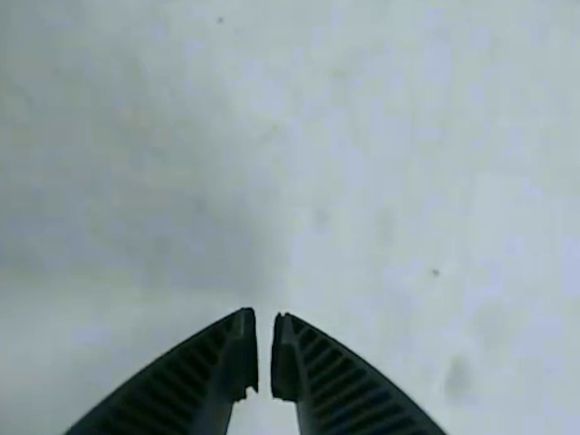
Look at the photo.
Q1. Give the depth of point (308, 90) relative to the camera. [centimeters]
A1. 12.3 centimeters, roughly.

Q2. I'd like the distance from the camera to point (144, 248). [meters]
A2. Approximately 0.131 meters.

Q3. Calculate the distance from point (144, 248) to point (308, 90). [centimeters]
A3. Approximately 5.2 centimeters.

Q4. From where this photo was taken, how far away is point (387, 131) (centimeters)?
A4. Around 12.6 centimeters.

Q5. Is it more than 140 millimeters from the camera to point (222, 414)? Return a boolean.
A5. False

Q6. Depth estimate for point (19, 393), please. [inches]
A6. Maybe 5.5 inches.

